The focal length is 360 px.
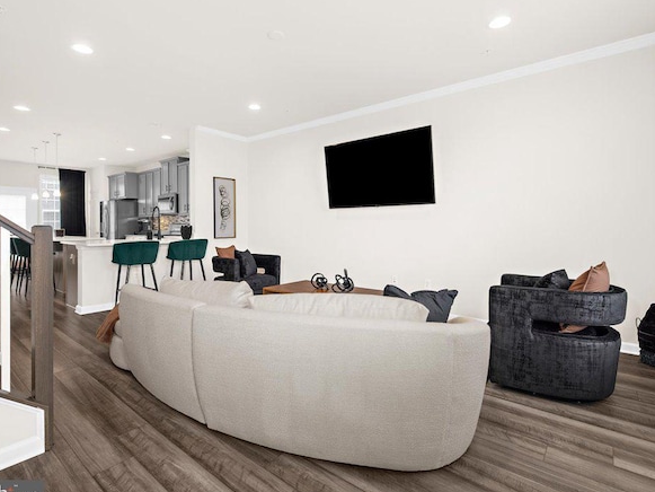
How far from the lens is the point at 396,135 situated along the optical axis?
4.58 metres

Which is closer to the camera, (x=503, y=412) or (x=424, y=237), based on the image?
(x=503, y=412)

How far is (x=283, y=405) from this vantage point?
172cm

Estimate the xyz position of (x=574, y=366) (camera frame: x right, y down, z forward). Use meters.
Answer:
(1.57, 0.76, 2.38)

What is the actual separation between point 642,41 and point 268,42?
323 cm

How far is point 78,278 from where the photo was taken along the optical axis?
465cm

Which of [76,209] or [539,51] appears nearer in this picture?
[539,51]

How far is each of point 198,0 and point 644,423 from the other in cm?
392

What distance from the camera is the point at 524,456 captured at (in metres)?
1.83

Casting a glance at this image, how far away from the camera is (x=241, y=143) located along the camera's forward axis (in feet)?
20.9

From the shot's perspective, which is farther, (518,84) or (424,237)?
(424,237)

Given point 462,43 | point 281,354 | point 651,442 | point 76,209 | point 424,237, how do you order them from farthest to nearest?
point 76,209 → point 424,237 → point 462,43 → point 651,442 → point 281,354

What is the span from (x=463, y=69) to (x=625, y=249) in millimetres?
2283

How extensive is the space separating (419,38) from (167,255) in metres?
4.24

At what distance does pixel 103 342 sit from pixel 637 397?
164 inches

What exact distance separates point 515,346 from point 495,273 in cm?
161

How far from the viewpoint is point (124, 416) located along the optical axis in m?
2.12

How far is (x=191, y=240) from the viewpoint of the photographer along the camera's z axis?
5.22m

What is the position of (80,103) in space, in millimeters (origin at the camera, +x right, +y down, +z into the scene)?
(-3183, -1838, 4520)

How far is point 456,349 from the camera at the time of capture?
1526 mm

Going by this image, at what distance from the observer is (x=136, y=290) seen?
2.34 metres

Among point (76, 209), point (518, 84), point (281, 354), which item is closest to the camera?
point (281, 354)

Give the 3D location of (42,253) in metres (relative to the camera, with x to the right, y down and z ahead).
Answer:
(-1.43, 0.04, 1.76)
